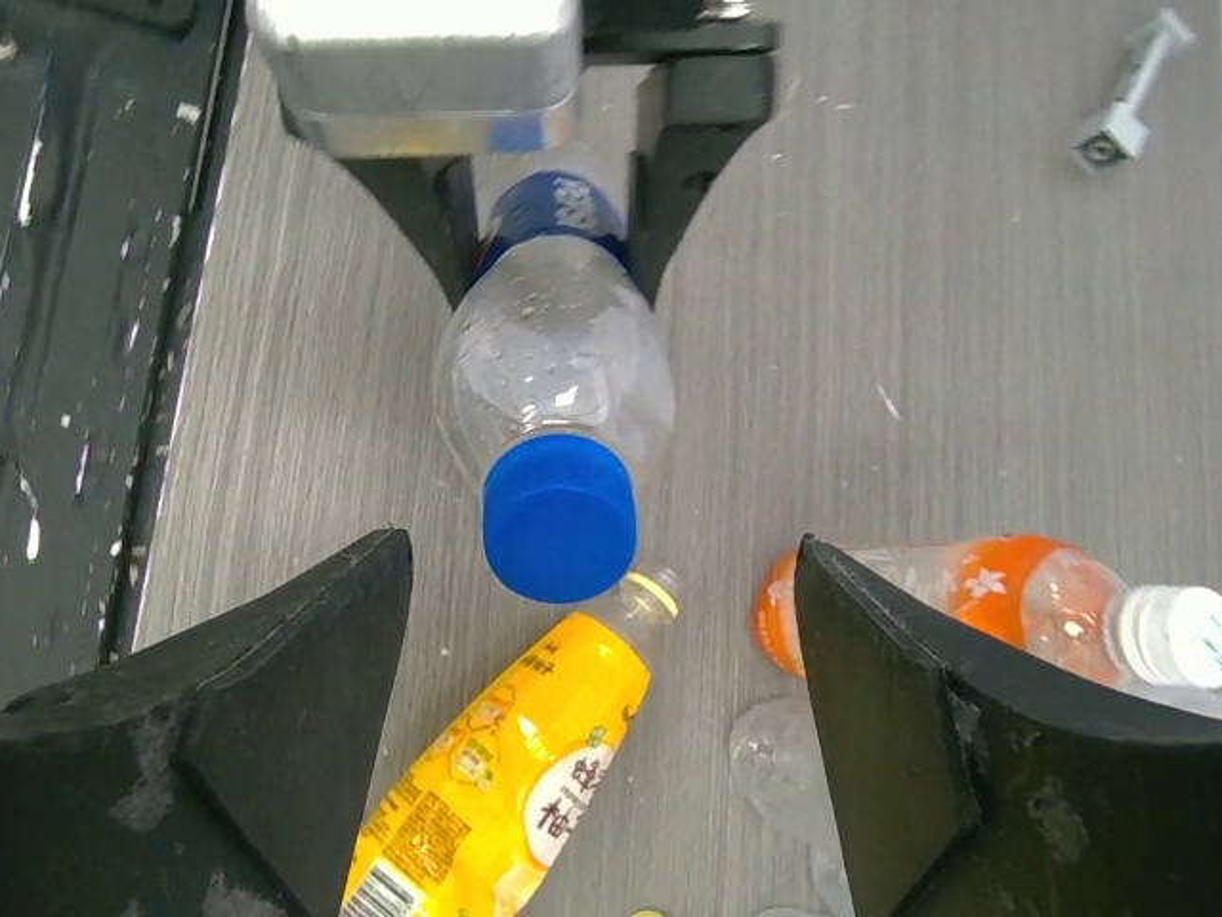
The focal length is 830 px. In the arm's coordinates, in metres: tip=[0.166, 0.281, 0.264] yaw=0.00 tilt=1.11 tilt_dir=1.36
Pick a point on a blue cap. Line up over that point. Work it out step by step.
Blue cap: at (560, 505)
Where the gripper would land: (584, 556)
Offset right in the image ≈ -0.007 m
Offset up in the image ≈ 0.009 m
Image right, in the arm's axes = (cos(yaw), sin(yaw)) = (cos(0.00), sin(0.00)) = (1.000, 0.000)
Image up, in the arm's axes = (-sin(yaw), cos(yaw)) = (0.000, 1.000)
Move = offset right × image right + offset up × image up = -0.007 × (1.000, 0.000) + 0.009 × (0.000, 1.000) = (-0.007, 0.009) m
Target = tip + move = (0.166, 0.281) + (-0.007, 0.009) = (0.159, 0.290) m
Length of the move = √((-0.007)² + 0.009²) = 0.011 m
Lined up to begin with (within 0.02 m)? 0.011 < 0.02, so yes
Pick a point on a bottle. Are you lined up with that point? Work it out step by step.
Bottle: at (556, 400)
Where the gripper would land: (584, 556)
Offset right in the image ≈ 0.001 m
Offset up in the image ≈ 0.036 m
Image right, in the arm's axes = (cos(yaw), sin(yaw)) = (cos(0.00), sin(0.00)) = (1.000, 0.000)
Image up, in the arm's axes = (-sin(yaw), cos(yaw)) = (0.000, 1.000)
Move = offset right × image right + offset up × image up = 0.001 × (1.000, 0.000) + 0.036 × (0.000, 1.000) = (0.001, 0.036) m
Target = tip + move = (0.166, 0.281) + (0.001, 0.036) = (0.167, 0.317) m
Length of the move = √(0.001² + 0.036²) = 0.036 m
Lined up (within 0.02 m)? 0.036 ≥ 0.02, so no
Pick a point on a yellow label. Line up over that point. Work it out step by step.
Yellow label: at (470, 826)
Where the gripper would land: (584, 556)
Offset right in the image ≈ 0.025 m, after correcting for the viewing angle (in raw pixels, the point is left of the landing spot)
Offset up in the image ≈ -0.092 m
Image right, in the arm's axes = (cos(yaw), sin(yaw)) = (cos(0.00), sin(0.00)) = (1.000, 0.000)
Image up, in the arm's axes = (-sin(yaw), cos(yaw)) = (0.000, 1.000)
Move = offset right × image right + offset up × image up = 0.025 × (1.000, 0.000) + (-0.092) × (0.000, 1.000) = (0.025, -0.092) m
Target = tip + move = (0.166, 0.281) + (0.025, -0.092) = (0.191, 0.189) m
Length of the move = √(0.025² + (-0.092)²) = 0.095 m
Lined up to begin with (within 0.02 m)? 0.095 ≥ 0.02, so no
